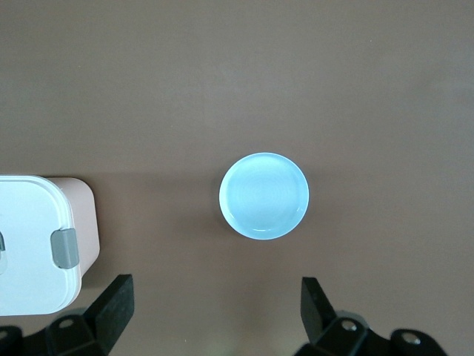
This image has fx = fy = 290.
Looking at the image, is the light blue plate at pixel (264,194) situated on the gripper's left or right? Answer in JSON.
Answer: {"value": "right"}
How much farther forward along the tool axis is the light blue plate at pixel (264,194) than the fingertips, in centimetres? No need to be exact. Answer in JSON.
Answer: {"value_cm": 44}
